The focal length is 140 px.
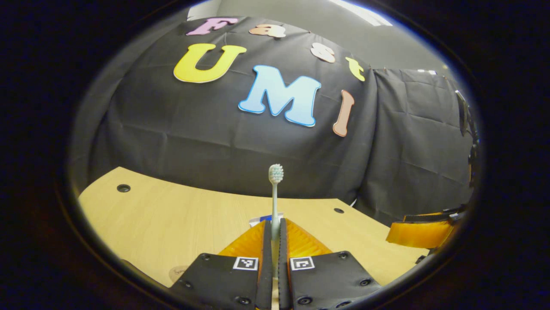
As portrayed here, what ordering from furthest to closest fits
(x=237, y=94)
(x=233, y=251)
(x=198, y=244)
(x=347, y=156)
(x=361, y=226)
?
(x=347, y=156) → (x=237, y=94) → (x=361, y=226) → (x=198, y=244) → (x=233, y=251)

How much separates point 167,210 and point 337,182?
40.84 inches

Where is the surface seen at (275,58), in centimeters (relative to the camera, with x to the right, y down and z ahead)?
(0.0, -71.1, 63.7)

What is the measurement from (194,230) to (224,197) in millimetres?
254

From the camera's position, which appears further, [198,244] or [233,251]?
[198,244]

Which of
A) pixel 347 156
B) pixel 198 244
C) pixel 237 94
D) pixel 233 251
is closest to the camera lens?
pixel 233 251

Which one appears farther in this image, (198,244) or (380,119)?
(380,119)

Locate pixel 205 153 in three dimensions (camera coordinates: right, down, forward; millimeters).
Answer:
(-342, -35, 615)

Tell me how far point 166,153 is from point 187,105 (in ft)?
0.96

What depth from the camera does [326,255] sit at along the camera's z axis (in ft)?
0.20

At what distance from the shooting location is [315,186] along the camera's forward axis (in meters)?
0.87

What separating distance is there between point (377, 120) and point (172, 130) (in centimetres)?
157.0

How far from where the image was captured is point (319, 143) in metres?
0.83

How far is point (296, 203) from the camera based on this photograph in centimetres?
64.9

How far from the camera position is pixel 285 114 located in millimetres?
724

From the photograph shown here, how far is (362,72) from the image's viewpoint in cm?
90.9

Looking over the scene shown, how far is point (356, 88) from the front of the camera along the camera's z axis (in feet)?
2.92

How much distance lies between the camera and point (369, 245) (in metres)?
0.33

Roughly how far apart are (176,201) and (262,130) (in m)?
0.55

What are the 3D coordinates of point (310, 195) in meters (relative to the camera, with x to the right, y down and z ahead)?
(0.241, 0.275, 0.876)

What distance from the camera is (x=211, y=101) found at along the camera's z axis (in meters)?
0.58

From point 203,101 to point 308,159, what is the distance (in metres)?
0.70

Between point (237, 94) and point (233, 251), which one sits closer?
point (233, 251)
